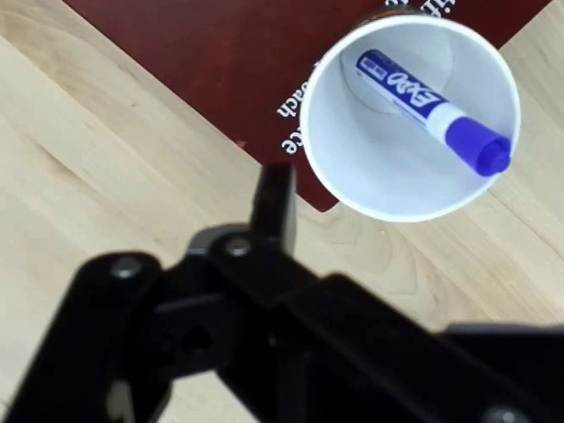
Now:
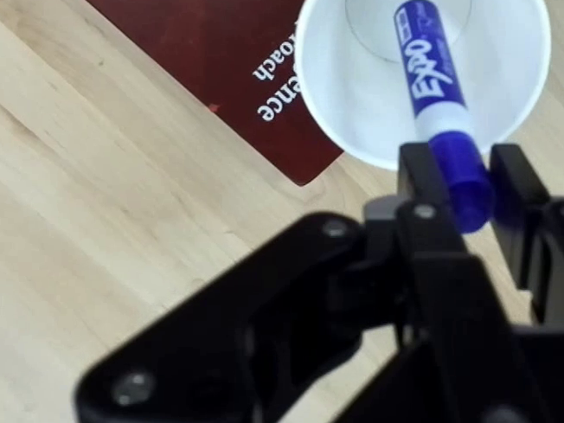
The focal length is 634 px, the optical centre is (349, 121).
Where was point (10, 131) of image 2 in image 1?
[50, 170]
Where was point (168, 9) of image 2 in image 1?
[198, 56]
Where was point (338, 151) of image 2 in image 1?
hidden
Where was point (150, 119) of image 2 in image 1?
[180, 155]
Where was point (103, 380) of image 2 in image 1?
on the gripper
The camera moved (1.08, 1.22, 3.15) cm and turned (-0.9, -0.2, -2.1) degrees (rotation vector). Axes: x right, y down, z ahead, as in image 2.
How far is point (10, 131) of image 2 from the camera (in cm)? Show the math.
Same point in image 1: (50, 170)
Lens distortion: small
With the camera's turn undone = (50, 170) rotated by (0.9, 0.2, 2.1) degrees = (52, 149)
Disparity in x = 52 - 10 = 42 px
Pixels from centre = 52 - 349 = -297 px
Depth = (focal length * move right - pixels from centre * move ahead) / disparity = (634 * 1.08 - (-297) * 3.15) / 42 = (684.72 - (-935.55)) / 42 = 1620.27 / 42 = 38.6 cm
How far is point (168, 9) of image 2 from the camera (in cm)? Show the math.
Same point in image 1: (198, 56)
Lens distortion: small
With the camera's turn undone = (198, 56) rotated by (0.9, 0.2, 2.1) degrees = (203, 41)
Disparity in x = 203 - 168 = 35 px
Pixels from centre = 203 - 349 = -146 px
Depth = (focal length * move right - pixels from centre * move ahead) / disparity = (634 * 1.08 - (-146) * 3.15) / 35 = (684.72 - (-459.9)) / 35 = 1144.62 / 35 = 32.7 cm
